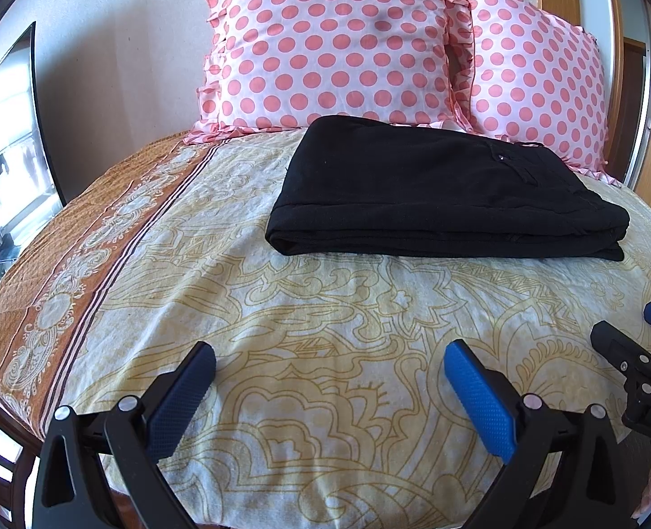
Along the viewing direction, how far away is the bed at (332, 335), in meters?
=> I'd estimate 0.123 m.
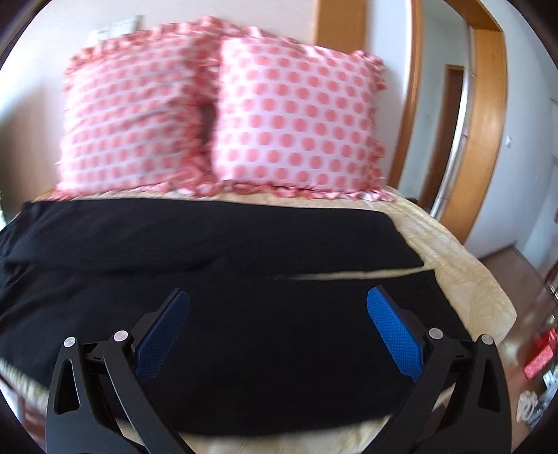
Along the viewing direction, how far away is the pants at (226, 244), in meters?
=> I'd estimate 0.264 m.
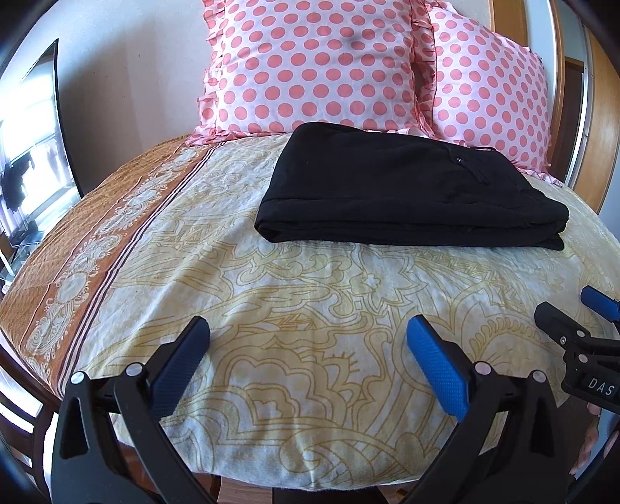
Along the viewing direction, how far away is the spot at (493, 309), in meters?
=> I'd estimate 0.114 m.
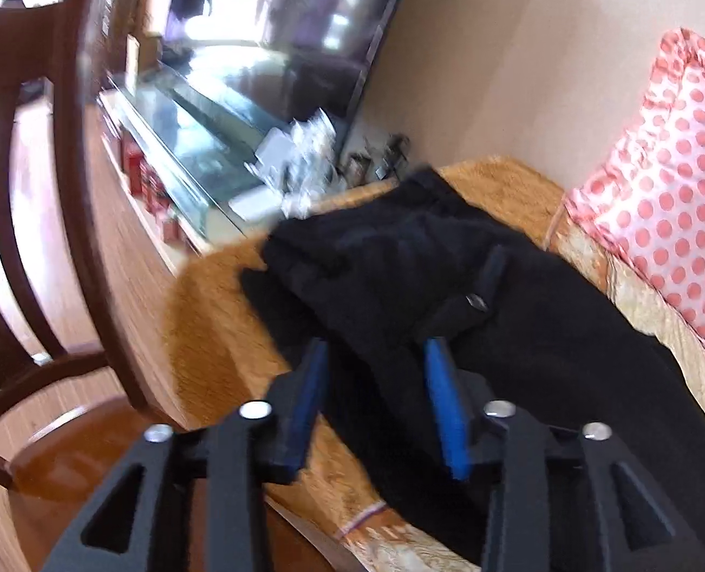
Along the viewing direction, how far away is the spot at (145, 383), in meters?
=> I'd estimate 0.387 m.
